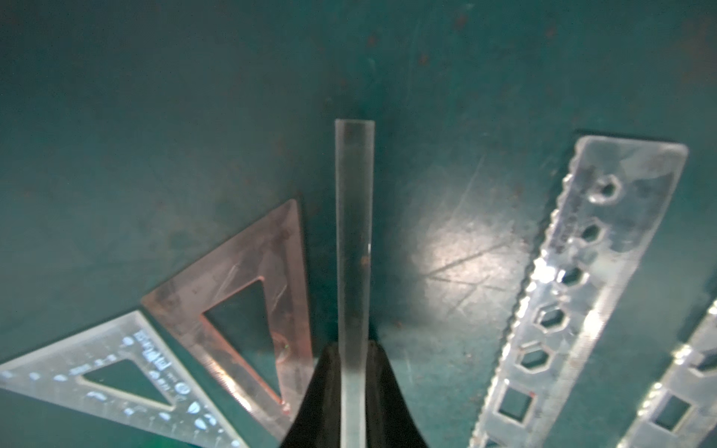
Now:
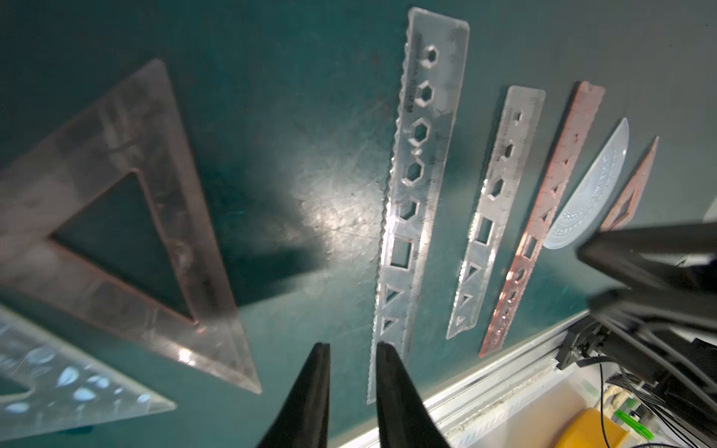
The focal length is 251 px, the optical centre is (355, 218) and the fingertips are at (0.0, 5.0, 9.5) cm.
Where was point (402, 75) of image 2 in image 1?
[554, 211]
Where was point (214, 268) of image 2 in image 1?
[305, 363]
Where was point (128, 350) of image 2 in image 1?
[233, 404]
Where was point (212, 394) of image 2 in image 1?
out of view
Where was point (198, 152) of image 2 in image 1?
[311, 267]
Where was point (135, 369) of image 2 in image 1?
[234, 419]
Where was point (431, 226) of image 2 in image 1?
[569, 386]
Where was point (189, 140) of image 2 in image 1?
[305, 258]
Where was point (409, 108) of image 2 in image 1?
[559, 249]
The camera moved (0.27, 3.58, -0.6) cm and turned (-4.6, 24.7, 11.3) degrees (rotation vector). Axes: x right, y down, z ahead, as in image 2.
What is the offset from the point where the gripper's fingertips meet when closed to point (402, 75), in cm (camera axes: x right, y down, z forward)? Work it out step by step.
Same point in image 1: (554, 211)
Lens distortion: small, but non-square pixels can throw off triangulation
Depth ≈ 9.9 cm
Right of the camera ≈ 1.8 cm
Down from the camera ≈ -5.3 cm
From the fingertips = (right, down, depth) − fingertips = (1.8, -5.3, 9.9) − (0.0, 5.0, 9.5) = (1.8, -10.3, 0.4) cm
Between the fingers? no
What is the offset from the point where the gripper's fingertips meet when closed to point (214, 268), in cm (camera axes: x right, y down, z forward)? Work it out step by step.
Same point in image 1: (305, 363)
Lens distortion: small
Corrected for the turn = (305, 363) rotated by (4.6, -24.7, -11.3) degrees = (215, 378)
Disparity in y = 378 − 268 = 110 px
Pixels from centre = 378 − 218 = 160 px
Depth = (focal length × move down − pixels from centre × move ahead) / disparity = (251 × 3.58 − 160 × (-0.6)) / 110 = (898.58 − (-96)) / 110 = 994.58 / 110 = 9.0 cm
Right of the camera = (x − centre x) × depth / focal length = (214 − 355) × 9.0 / 251 = -5.1 cm
Down from the camera = (y − centre y) × depth / focal length = (268 − 218) × 9.0 / 251 = 1.8 cm
From the fingertips = (right, down, depth) − fingertips = (-5.1, 1.8, 9.0) − (0.0, 5.0, 9.5) = (-5.1, -3.2, -0.5) cm
Between the fingers? no
